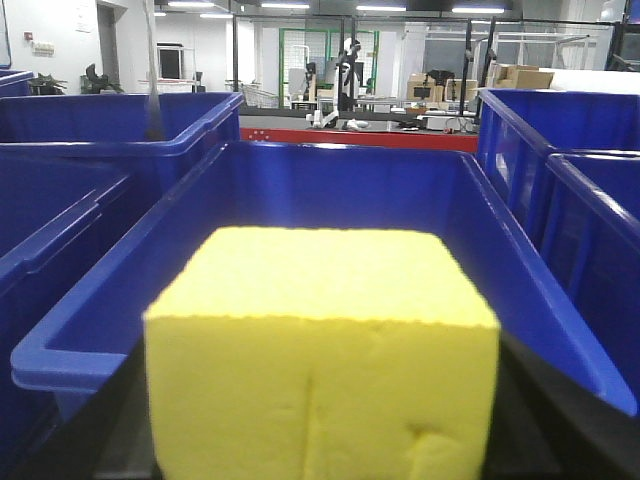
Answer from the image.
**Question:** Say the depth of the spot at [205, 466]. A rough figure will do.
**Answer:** ~8 centimetres

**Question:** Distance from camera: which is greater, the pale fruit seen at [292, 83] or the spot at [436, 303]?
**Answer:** Not visible

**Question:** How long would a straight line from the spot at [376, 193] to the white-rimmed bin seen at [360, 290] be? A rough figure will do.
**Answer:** Can't see any white-rimmed bin

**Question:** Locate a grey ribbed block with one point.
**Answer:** Not visible

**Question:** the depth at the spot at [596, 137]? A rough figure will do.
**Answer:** ~102 centimetres

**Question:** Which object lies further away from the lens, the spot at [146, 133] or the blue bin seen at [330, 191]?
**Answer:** The spot at [146, 133]

